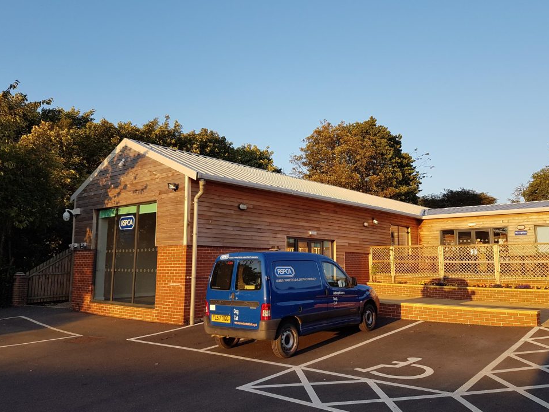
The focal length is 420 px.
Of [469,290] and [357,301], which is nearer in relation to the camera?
[357,301]

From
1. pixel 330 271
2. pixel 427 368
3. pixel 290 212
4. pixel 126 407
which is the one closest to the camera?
pixel 126 407

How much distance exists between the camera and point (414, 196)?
41211mm

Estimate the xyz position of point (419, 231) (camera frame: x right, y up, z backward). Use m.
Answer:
(7.74, -1.38, -22.12)

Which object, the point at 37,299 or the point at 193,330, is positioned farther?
the point at 37,299

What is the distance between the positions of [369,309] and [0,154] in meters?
11.4

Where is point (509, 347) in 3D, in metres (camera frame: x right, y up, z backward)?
(4.31, -2.60, -7.58)

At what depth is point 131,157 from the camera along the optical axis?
13110 mm

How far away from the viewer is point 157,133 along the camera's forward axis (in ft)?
89.1

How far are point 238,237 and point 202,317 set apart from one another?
2459 millimetres

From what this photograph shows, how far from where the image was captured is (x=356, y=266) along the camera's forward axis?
16.8 metres

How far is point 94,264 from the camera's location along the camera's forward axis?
1360 cm

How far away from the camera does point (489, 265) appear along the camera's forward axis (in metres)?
14.6

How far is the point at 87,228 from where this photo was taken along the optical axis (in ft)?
46.4

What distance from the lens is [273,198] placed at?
1333 centimetres

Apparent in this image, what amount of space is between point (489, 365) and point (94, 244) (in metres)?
11.9

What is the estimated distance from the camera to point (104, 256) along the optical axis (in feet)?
44.7

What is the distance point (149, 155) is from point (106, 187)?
247 centimetres

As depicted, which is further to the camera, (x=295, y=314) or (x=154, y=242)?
(x=154, y=242)

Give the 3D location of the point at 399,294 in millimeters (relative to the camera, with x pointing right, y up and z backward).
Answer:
(4767, -3360, -15801)

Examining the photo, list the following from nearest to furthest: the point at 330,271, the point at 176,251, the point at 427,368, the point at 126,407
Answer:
the point at 126,407
the point at 427,368
the point at 330,271
the point at 176,251

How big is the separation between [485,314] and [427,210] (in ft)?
49.7

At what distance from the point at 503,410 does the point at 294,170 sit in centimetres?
3911
